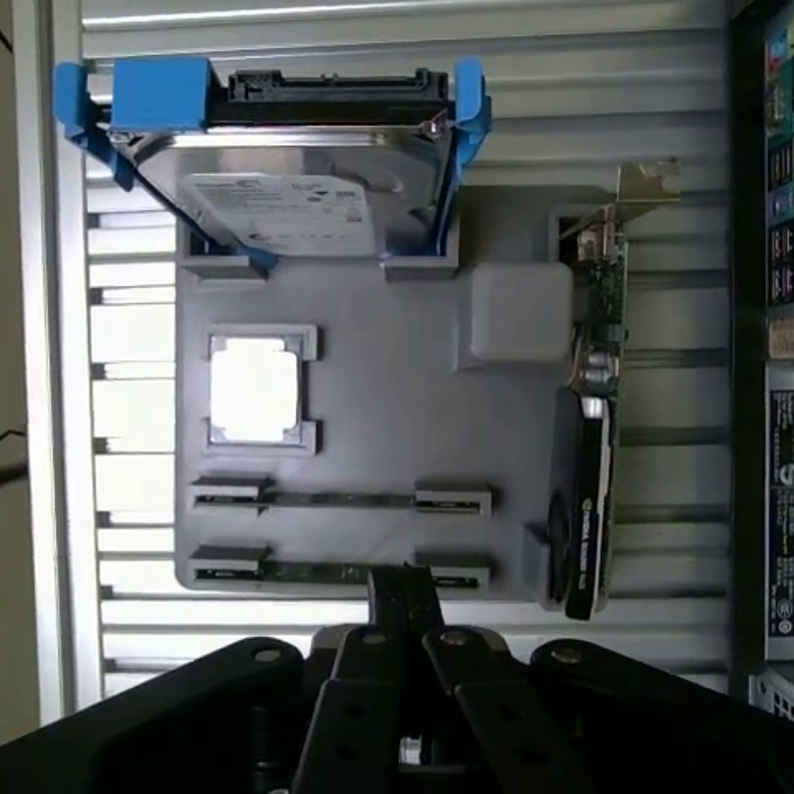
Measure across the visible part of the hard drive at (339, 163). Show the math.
Physical size ≈ 11.0 cm
Edges: (108, 161), (466, 165)
Size in the image = √((466 - 108)² + (165 - 161)²) = 358 px
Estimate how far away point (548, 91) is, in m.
0.325
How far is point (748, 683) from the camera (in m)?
0.317
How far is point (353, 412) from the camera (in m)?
0.328
